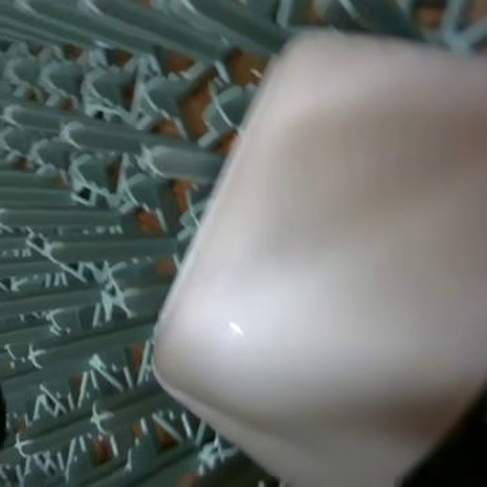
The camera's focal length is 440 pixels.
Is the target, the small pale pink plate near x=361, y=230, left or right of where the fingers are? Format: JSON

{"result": "right"}

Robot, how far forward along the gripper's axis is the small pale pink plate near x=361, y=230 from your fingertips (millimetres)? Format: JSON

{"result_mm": 8}

